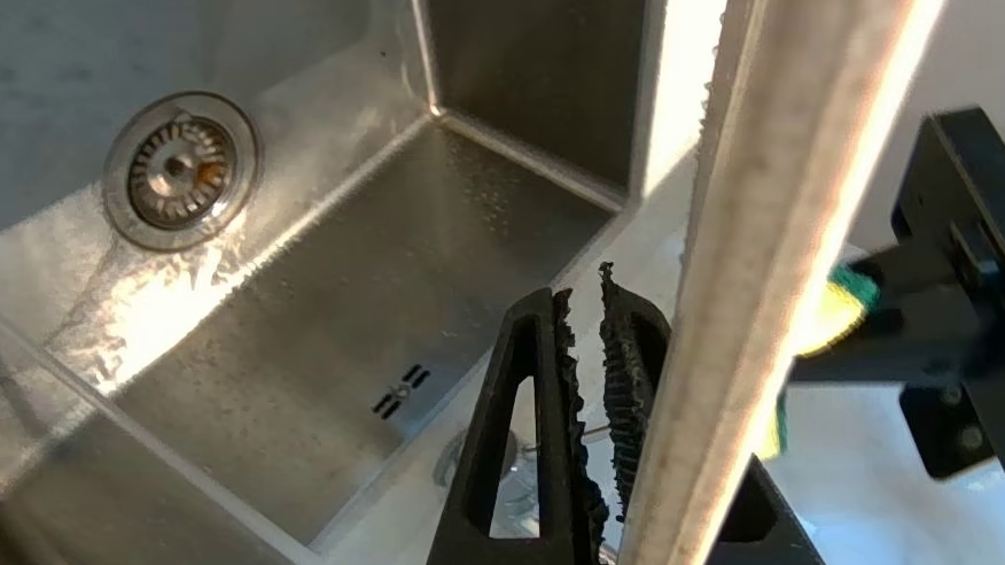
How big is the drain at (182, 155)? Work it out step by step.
Actual size ≈ 11.1 cm
Opposite edges: (167, 250), (193, 93)
Apparent size = √((193 − 167)² + (250 − 93)²) = 159 px
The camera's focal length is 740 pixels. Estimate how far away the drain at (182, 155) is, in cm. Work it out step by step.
Depth = focal length × actual size ÷ apparent size = 740 × 11.1 ÷ 159 = 51.7 cm
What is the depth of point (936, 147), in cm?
22.8
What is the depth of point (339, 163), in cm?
61.8
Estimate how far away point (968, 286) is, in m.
0.206
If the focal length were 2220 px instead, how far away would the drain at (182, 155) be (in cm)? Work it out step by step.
Depth = focal length × actual size ÷ apparent size = 2220 × 11.1 ÷ 159 = 155.0 cm
